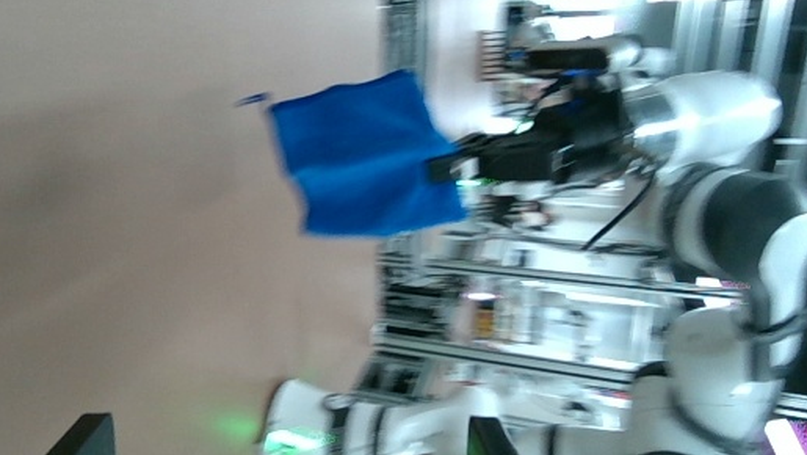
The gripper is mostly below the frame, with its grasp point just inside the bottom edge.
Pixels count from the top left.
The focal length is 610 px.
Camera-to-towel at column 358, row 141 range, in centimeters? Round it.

50 cm

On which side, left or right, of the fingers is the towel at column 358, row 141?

Right

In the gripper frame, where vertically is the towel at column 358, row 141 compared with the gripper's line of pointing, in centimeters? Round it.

Up 10 cm

